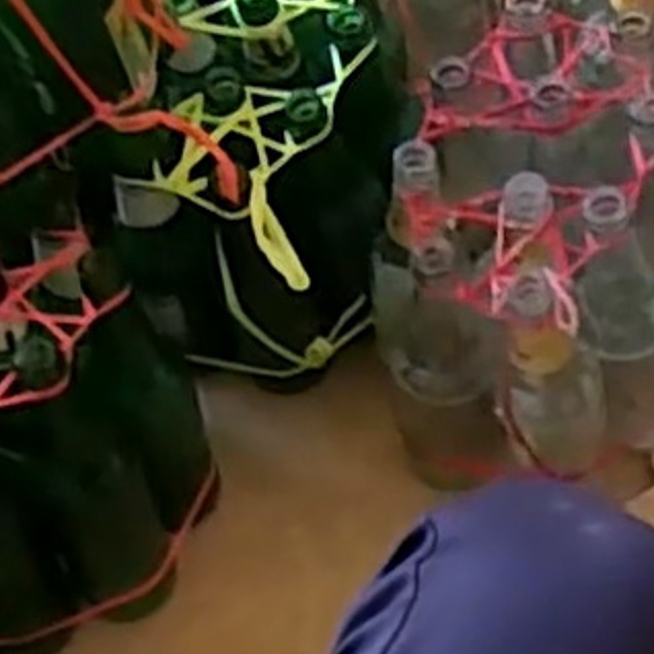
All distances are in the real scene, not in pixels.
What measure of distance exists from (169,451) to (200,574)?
10.3 centimetres

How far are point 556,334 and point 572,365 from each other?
29 millimetres

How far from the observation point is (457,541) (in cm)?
40.4

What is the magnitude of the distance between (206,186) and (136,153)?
4.8cm

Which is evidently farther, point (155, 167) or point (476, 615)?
point (155, 167)

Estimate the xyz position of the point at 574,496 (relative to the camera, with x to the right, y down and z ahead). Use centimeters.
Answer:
(7.8, 5.3, 40.9)

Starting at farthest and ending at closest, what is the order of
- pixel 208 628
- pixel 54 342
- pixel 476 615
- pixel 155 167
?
pixel 208 628, pixel 155 167, pixel 54 342, pixel 476 615

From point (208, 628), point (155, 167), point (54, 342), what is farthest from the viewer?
point (208, 628)

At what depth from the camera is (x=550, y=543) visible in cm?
38.7

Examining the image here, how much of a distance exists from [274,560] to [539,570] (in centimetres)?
55.5

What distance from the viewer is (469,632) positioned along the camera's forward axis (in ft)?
1.240

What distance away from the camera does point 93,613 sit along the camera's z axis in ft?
2.864

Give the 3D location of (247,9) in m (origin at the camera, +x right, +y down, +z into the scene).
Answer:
(-0.049, -0.199, 0.855)

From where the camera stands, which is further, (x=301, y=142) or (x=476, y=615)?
(x=301, y=142)

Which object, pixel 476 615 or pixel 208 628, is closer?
pixel 476 615

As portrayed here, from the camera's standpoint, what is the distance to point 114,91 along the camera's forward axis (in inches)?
29.86

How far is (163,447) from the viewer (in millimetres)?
855

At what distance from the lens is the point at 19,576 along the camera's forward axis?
0.809 meters

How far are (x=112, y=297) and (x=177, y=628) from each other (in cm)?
25.8

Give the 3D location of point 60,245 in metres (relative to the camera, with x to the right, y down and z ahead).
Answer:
(-0.156, -0.047, 0.797)

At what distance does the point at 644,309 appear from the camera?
81.2 centimetres

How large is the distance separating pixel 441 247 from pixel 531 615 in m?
0.399

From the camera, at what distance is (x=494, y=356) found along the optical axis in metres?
0.821
